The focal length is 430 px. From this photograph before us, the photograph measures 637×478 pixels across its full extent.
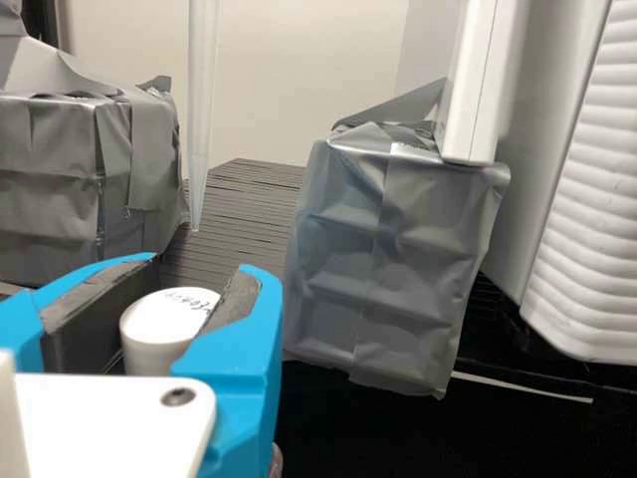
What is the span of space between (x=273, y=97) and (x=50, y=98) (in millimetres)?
655

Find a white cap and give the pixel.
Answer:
(169,319)

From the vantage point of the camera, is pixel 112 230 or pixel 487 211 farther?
pixel 112 230

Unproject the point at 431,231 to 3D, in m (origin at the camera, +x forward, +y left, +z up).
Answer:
(0.190, -0.050, 0.004)

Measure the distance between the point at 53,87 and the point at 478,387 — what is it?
31.4 centimetres

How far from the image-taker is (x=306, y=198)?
19.6cm

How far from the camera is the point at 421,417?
0.802 feet

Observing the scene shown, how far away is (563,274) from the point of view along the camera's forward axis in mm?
181

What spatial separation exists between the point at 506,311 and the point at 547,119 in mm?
97

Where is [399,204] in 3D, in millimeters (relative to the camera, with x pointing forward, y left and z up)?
(188, -35, 15)

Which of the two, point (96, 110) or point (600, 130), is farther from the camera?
point (96, 110)

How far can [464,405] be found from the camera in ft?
0.80

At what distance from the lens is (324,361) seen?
8.90 inches

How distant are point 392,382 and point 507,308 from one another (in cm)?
7.2

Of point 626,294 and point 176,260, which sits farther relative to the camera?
point 176,260

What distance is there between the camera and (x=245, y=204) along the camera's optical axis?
0.48 metres

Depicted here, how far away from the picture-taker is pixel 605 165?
0.538ft

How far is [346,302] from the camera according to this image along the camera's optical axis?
0.690 ft
